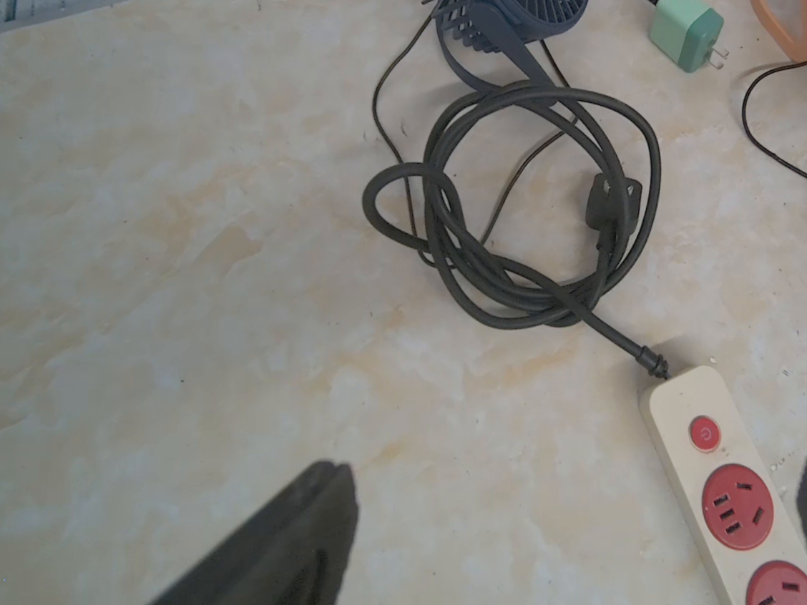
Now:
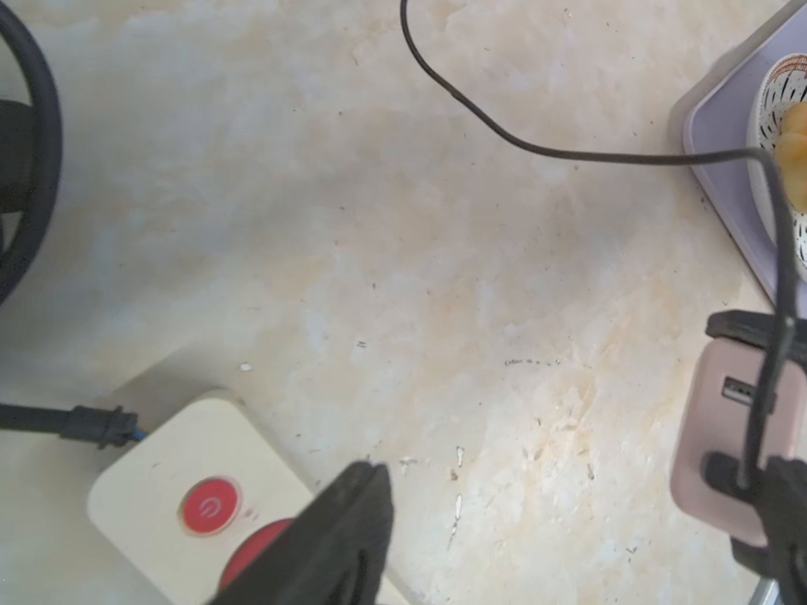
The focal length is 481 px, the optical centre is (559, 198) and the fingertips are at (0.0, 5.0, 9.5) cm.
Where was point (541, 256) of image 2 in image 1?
out of view
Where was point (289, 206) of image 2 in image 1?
[747, 261]
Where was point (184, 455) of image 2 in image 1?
[693, 395]
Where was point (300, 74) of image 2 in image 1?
[761, 174]
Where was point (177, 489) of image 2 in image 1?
[689, 414]
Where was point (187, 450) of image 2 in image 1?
[695, 393]
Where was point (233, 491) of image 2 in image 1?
[717, 430]
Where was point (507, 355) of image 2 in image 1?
out of view
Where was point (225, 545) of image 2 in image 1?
[711, 462]
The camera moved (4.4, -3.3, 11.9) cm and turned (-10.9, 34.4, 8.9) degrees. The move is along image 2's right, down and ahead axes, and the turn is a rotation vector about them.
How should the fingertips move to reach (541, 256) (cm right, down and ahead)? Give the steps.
Match in image 1: out of view, so can't triangulate
Depth ≈ 28.2 cm
Right of the camera ≈ -1.0 cm
Down from the camera ≈ 3.2 cm
From the fingertips = (right, down, depth) - fingertips = (-1.0, 3.2, 28.2) - (0.0, 5.0, 9.5) = (-1.0, -1.8, 18.7) cm
Between the fingers? no
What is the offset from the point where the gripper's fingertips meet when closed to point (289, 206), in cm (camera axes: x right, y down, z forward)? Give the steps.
Match in image 1: (747, 261)
Lens distortion: small
Without the rotation = (747, 261) rotated by (10.9, -34.4, -8.9) degrees = (448, 160)
Disparity in x = 448 - 289 = 159 px
Pixels from centre = 448 - 559 = -111 px
Depth = (focal length × move right - pixels from centre × move ahead) / disparity = (481 × 4.4 - (-111) × 11.9) / 159 = (2116.4 - (-1320.9)) / 159 = 3437.3 / 159 = 21.6 cm
Right of the camera = (x - centre x) × depth / focal length = (289 - 559) × 21.6 / 481 = -12.1 cm
Down from the camera = (y - centre y) × depth / focal length = (206 - 198) × 21.6 / 481 = 0.4 cm
From the fingertips = (right, down, depth) - fingertips = (-12.1, 0.4, 21.6) - (0.0, 5.0, 9.5) = (-12.1, -4.6, 12.1) cm
Between the fingers? no
